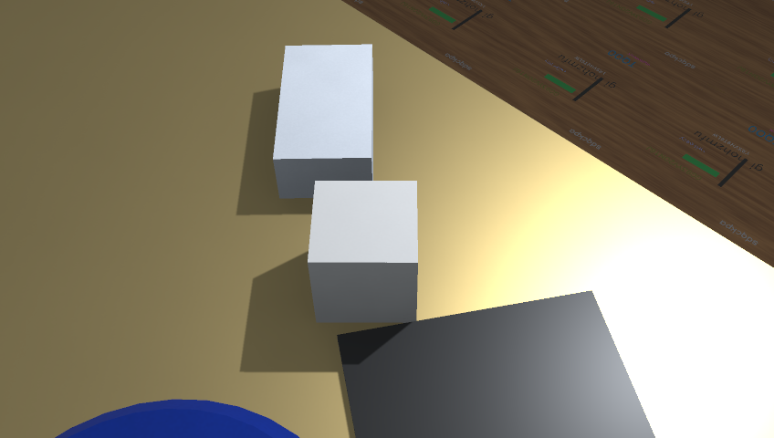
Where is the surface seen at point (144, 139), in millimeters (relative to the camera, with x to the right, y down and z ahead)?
(-103, -34, 354)

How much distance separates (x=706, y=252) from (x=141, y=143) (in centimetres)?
23.2

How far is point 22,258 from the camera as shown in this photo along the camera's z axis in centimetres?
31.4

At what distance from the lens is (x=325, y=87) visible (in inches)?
13.37

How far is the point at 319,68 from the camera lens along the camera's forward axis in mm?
347

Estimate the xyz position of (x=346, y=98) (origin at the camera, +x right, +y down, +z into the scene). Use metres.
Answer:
(-0.016, -0.049, 0.335)

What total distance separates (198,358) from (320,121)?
103mm

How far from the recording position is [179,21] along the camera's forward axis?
1.332 feet

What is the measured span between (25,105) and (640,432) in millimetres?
288

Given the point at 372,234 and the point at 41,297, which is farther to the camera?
the point at 41,297

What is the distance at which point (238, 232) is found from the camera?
0.321m

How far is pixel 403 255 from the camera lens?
268 mm

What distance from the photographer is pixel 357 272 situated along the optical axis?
27.0 cm

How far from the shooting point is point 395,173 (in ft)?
1.113

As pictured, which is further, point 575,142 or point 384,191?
point 575,142

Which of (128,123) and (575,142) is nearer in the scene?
(128,123)

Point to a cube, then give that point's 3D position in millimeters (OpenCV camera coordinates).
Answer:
[364, 251], at (-7, 10, 269)

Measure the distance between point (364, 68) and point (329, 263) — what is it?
11.1cm
